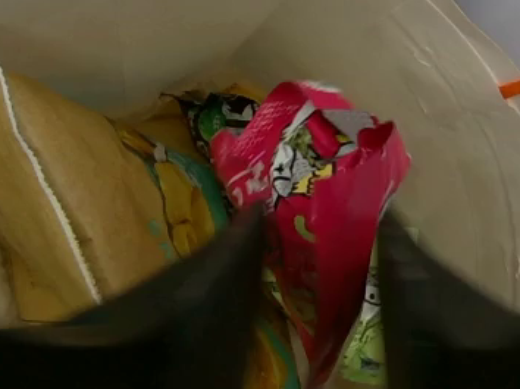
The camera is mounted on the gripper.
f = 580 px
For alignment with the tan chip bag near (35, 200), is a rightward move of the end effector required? no
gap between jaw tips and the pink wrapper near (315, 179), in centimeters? 2.4
